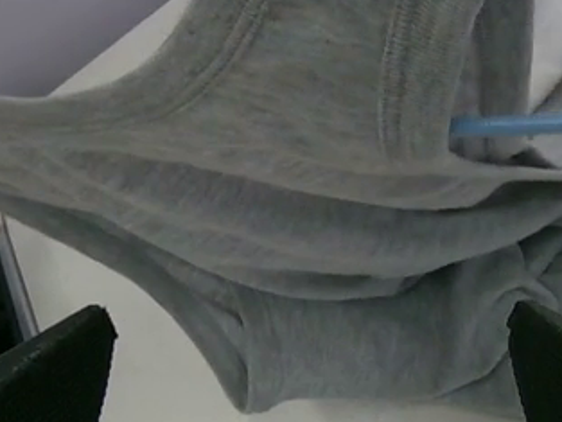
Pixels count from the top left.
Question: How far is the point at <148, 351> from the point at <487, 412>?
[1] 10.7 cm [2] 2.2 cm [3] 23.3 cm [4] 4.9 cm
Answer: [3]

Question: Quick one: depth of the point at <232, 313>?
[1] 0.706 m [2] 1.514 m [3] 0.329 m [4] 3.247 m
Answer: [3]

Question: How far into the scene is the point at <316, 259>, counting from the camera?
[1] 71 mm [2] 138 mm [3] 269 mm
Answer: [3]

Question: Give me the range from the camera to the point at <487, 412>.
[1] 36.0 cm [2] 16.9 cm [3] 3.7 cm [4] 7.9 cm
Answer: [1]

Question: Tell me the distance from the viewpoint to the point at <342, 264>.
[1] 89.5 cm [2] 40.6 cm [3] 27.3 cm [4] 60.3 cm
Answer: [3]

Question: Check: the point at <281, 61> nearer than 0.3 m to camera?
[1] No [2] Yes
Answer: [2]

